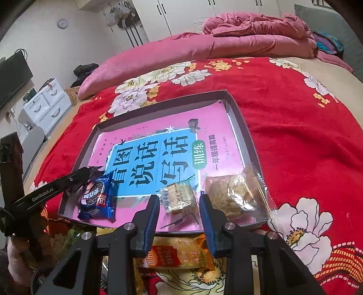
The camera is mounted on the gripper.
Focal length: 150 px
The range from the camera to the orange snack packet seen at (179, 254) is 10 cm.
Between the tray seen at (240, 119) and the spot at pixel (210, 75), the one lying at greater depth is the spot at pixel (210, 75).
Along the camera's viewing axis, the spot at pixel (64, 146) is 36 cm out.
The range from the camera to the spot at pixel (127, 169) is 22 cm.
Ranking the spot at pixel (207, 128) and the spot at pixel (183, 46) by depth, the farther comes out as the spot at pixel (183, 46).
Seen from the camera, the spot at pixel (257, 69) lies at a depth of 31 cm.
The distance from the camera to the spot at pixel (285, 102) is 21 cm.
